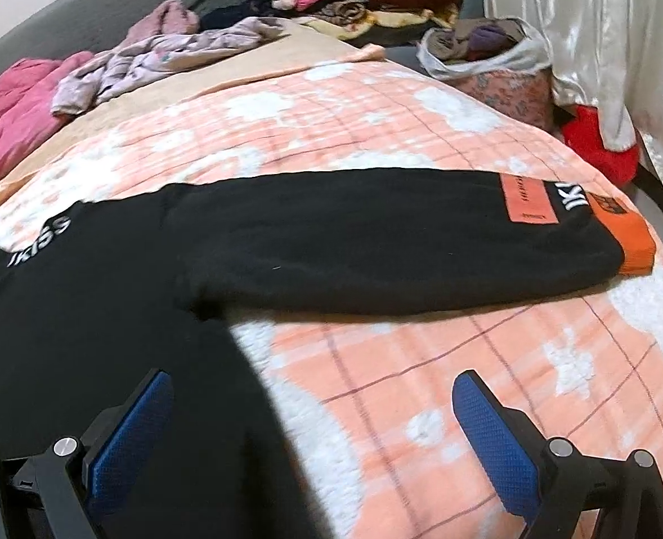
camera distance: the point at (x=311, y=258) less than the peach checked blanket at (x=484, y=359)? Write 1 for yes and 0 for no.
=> 0
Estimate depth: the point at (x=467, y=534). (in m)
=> Approx. 0.103m.
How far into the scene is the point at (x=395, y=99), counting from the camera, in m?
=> Approx. 0.391m.
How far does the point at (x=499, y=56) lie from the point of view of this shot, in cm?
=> Approx. 101.8cm.
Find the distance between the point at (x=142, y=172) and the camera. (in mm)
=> Approx. 346mm.
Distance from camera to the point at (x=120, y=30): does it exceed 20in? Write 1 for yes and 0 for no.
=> 1
